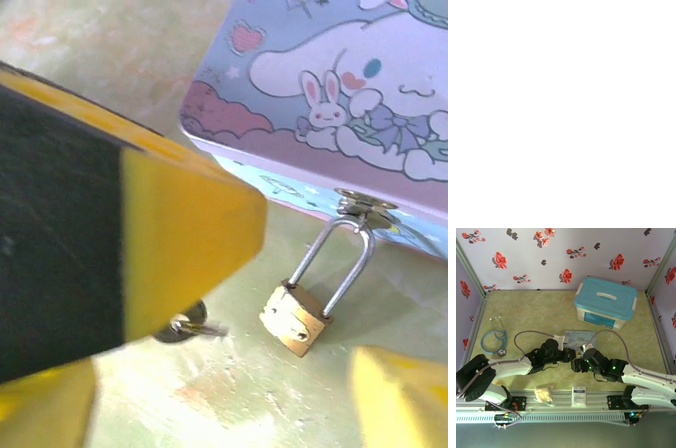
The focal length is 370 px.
Would moving the gripper 14 centimetres in its pointing direction leave it still before the padlock at (x=294, y=320)? Format: JSON
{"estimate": false}

Relative to the hand, does the padlock at (x=294, y=320) fall on the left or right? Format: JSON
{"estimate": "right"}

